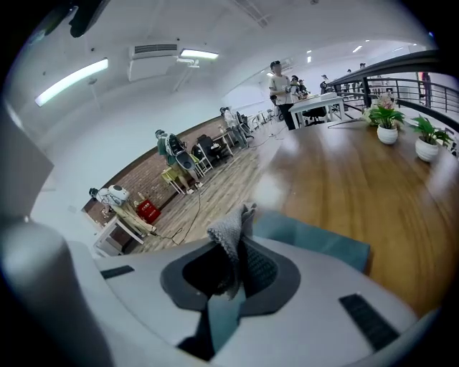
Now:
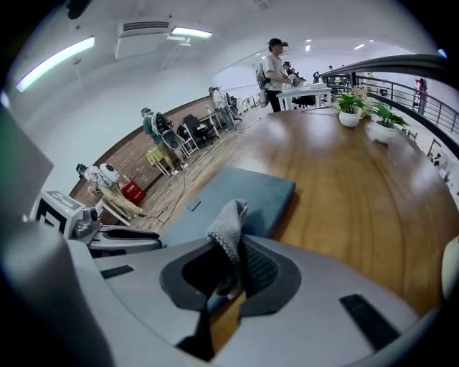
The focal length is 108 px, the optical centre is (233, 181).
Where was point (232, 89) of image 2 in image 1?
[242, 107]
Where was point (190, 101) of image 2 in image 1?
[202, 122]
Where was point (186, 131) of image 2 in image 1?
[200, 151]
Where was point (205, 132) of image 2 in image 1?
[219, 151]
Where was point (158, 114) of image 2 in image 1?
[171, 135]
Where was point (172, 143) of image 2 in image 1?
[186, 163]
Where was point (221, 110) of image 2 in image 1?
[233, 129]
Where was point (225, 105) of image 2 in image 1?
[236, 124]
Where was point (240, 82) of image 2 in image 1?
[249, 100]
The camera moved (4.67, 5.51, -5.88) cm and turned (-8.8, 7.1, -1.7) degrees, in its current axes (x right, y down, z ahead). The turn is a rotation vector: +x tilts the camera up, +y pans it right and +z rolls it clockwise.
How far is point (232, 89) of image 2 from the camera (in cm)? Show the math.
Same point in image 1: (242, 107)
Lens distortion: too large to triangulate
Depth ≈ 413.1 cm
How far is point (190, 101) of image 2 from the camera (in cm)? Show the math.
Same point in image 1: (202, 122)
Lens distortion: too large to triangulate
Depth ≈ 287.9 cm
